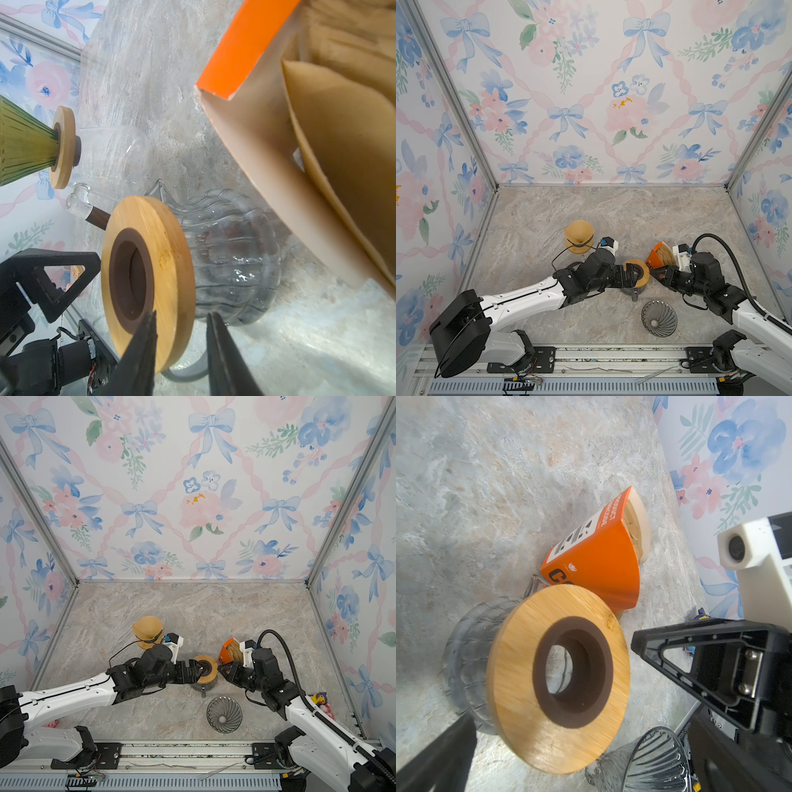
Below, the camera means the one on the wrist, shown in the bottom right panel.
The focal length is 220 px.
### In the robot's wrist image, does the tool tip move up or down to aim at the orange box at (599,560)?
Up.

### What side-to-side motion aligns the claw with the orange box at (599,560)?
Right by 16mm.

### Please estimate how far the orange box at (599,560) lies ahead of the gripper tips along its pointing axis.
141mm.

